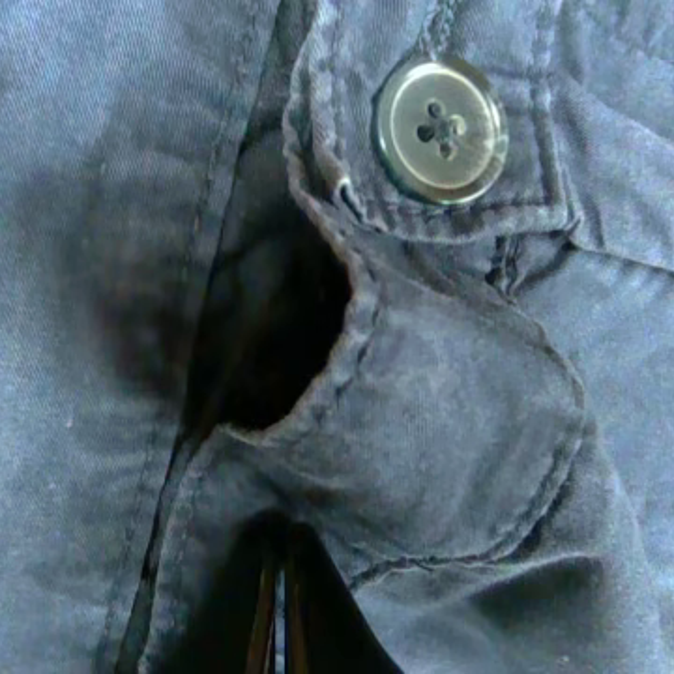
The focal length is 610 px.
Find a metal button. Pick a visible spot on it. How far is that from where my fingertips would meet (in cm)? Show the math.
Where the fingertips would meet: at (280, 553), depth ≈ 9.5 cm
Metal button: at (440, 113), depth ≈ 7.9 cm
Ahead = object depth - fingertip depth = 7.9 - 9.5 = -1.6 cm
Right of the fingertips ≈ 2.1 cm
Down from the fingertips ≈ -6.3 cm
Total distance = √(ahead² + right² + down²) = √((-1.6)² + 2.1² + (-6.3)²) = 6.8 cm
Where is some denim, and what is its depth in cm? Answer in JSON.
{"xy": [536, 382], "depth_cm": 7.7}
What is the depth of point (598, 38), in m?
0.095
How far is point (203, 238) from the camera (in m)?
0.076
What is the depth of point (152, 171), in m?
0.072
